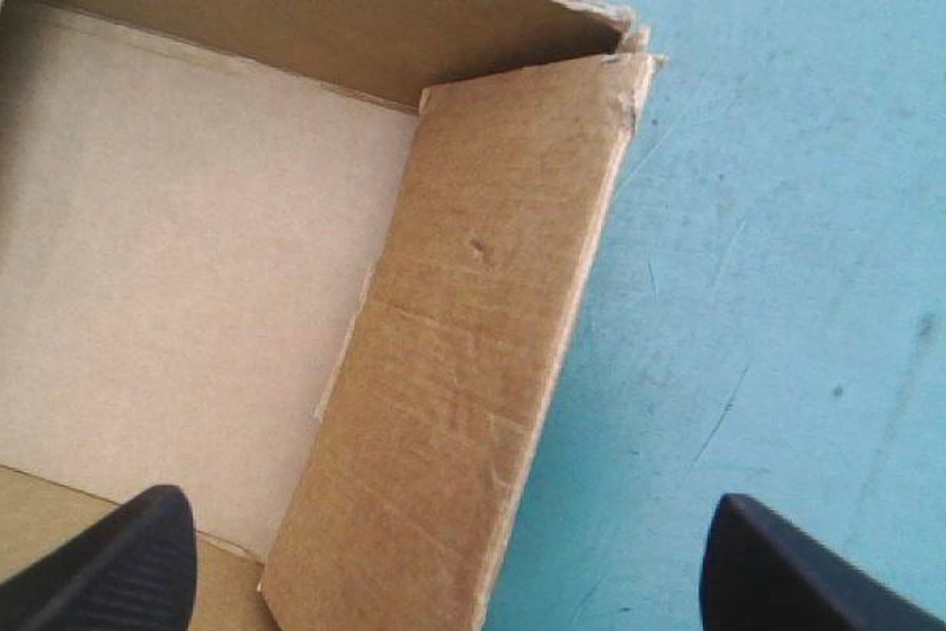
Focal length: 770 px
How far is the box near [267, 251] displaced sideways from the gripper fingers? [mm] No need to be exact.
Left: 69 millimeters
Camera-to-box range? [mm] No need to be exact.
297 millimeters
